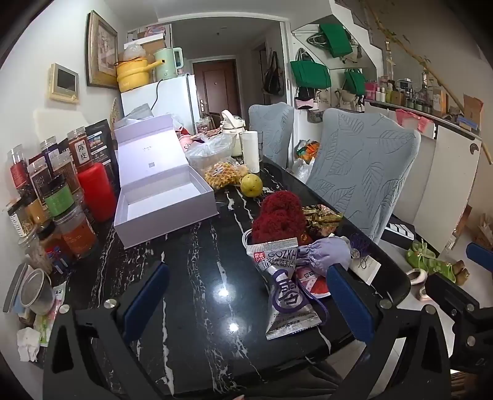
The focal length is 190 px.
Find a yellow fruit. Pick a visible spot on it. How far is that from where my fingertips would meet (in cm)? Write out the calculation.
Where the fingertips would meet: at (244, 257), depth: about 13.1 cm
Yellow fruit: at (251, 184), depth: about 42.7 cm
Forward = object depth - fingertip depth = 42.7 - 13.1 = 29.6 cm
Right of the fingertips: about 1.4 cm
Down from the fingertips: about -8.9 cm
Distance = sqrt(forward^2 + right^2 + down^2) = sqrt(29.6^2 + 1.4^2 + (-8.9)^2) = 30.9 cm
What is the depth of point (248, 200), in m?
0.45
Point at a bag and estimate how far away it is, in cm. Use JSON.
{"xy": [219, 175], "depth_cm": 49.1}
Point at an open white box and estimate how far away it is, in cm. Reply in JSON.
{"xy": [163, 197], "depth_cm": 50.0}
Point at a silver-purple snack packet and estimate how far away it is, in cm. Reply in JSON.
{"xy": [285, 283], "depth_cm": 19.3}
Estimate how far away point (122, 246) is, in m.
0.34
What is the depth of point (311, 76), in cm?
153.9
